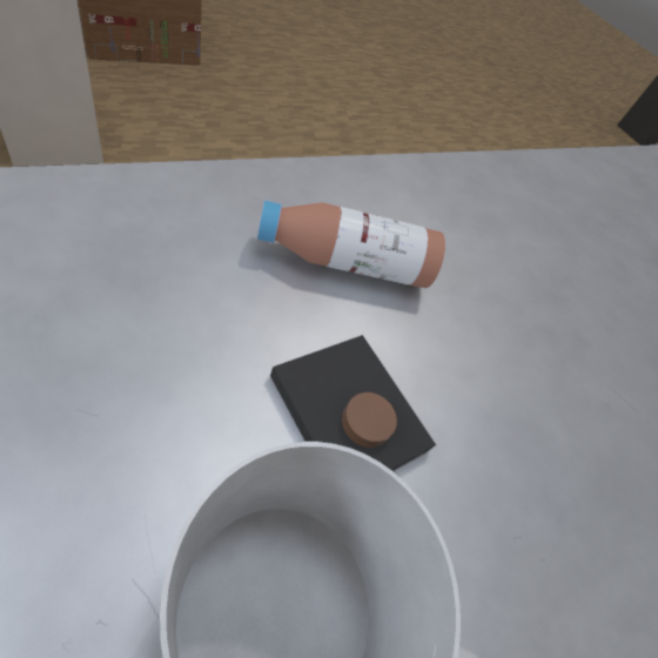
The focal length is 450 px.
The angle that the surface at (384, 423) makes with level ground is 0 degrees.
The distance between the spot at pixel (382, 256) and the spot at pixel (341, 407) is 0.123 m.
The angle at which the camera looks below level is 51 degrees.
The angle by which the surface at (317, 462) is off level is 90 degrees.
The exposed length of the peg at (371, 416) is 0.010 m.
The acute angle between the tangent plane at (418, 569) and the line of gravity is 1 degree.
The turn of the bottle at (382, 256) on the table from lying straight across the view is 3 degrees.
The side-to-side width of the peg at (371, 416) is 0.032 m.
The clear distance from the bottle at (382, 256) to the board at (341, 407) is 0.058 m.
